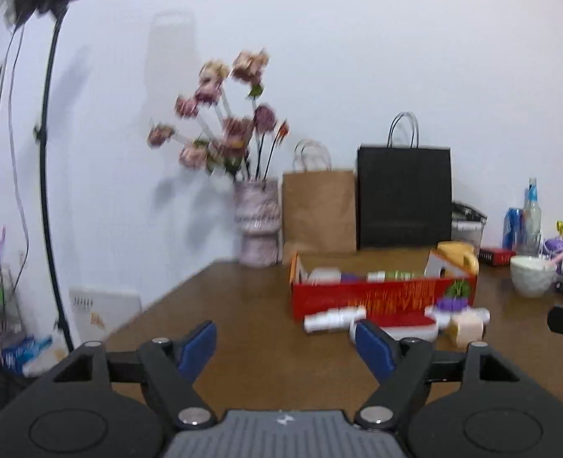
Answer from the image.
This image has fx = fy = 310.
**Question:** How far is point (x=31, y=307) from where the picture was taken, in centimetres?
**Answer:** 122.9 centimetres, roughly.

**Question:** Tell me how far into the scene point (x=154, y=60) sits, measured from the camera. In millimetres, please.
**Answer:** Its depth is about 939 millimetres.

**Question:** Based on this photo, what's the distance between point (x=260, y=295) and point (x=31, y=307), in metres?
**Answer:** Roughly 1.465 metres in a straight line.

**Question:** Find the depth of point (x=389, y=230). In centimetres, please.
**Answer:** It's roughly 78.1 centimetres from the lens.

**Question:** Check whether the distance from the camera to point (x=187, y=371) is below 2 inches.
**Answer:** No.

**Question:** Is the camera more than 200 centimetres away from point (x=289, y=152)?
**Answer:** No.

